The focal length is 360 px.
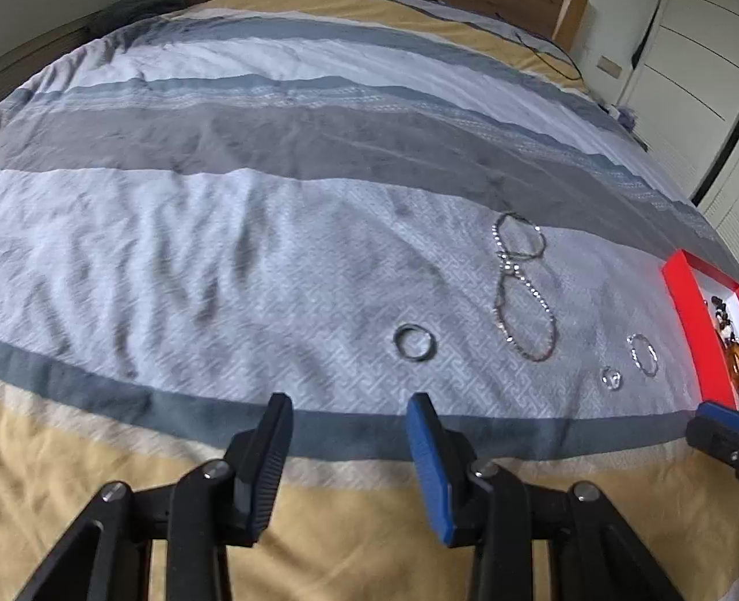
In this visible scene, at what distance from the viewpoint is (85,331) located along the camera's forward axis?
0.490 feet

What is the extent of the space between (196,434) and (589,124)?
101.2cm

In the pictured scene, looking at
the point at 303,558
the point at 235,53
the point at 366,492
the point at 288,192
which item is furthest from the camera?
the point at 235,53

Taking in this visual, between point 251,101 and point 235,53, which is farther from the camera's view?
point 235,53

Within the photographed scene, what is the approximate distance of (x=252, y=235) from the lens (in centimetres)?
21.0

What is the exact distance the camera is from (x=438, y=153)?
31.9 cm

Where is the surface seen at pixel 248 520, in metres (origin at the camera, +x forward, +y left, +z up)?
(0.063, 0.026, -0.048)

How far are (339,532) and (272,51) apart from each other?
67.4cm

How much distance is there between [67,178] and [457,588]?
408 mm

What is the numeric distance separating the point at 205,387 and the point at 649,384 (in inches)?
12.00

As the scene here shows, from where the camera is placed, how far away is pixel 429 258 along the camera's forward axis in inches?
9.05

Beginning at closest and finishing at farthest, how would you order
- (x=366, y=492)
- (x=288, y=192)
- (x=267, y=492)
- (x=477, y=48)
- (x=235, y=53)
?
(x=267, y=492) → (x=366, y=492) → (x=288, y=192) → (x=235, y=53) → (x=477, y=48)

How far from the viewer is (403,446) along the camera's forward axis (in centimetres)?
15.1

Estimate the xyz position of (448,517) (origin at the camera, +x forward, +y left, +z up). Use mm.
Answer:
(67, -18, -48)

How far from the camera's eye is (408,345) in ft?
0.601

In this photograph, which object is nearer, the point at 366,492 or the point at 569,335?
the point at 366,492

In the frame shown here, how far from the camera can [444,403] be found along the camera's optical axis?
0.167m

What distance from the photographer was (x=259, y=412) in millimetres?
149

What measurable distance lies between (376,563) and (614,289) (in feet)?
0.934

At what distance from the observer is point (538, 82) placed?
2.740 feet

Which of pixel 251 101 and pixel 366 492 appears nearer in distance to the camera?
pixel 366 492

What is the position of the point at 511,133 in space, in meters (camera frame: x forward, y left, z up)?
(0.421, -0.197, 0.229)

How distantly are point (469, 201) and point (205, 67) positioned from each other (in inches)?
18.36
